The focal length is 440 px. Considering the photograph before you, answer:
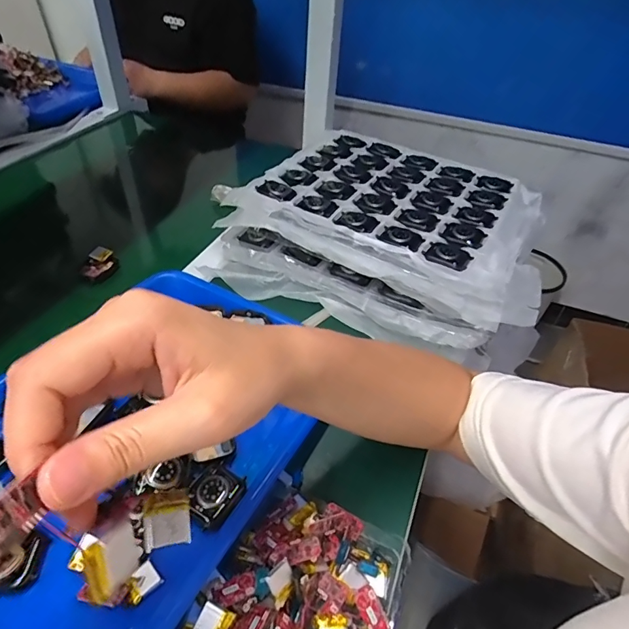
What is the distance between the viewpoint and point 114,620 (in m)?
0.26

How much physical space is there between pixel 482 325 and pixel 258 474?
0.24m

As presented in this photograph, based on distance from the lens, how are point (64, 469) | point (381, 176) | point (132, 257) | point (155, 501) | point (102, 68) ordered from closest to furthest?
point (64, 469) < point (155, 501) < point (381, 176) < point (102, 68) < point (132, 257)

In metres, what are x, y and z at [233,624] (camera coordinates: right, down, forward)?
(-0.049, 0.186, 0.267)

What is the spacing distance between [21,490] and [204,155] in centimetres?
116.6

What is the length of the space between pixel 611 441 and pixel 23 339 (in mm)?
939

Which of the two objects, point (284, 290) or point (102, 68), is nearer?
point (284, 290)

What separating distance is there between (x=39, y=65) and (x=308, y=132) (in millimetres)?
618

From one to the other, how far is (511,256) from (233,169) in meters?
0.89

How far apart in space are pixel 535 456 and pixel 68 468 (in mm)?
254

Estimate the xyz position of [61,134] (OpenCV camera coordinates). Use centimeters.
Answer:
(-42.3, -30.2, 74.5)

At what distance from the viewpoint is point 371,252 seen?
0.47 m

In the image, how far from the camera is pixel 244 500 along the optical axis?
330 millimetres

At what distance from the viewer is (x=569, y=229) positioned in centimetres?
100.9

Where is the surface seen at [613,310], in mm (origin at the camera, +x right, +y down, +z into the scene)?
(772, -9, 1147)

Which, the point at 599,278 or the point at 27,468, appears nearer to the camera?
the point at 27,468

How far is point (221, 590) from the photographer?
0.28 m

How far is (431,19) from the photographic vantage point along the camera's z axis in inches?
28.18

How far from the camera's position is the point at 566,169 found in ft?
3.01

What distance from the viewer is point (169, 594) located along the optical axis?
281mm

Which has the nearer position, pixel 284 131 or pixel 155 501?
pixel 155 501

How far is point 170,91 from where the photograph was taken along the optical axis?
99.5cm

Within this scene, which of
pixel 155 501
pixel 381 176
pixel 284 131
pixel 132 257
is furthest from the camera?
pixel 284 131
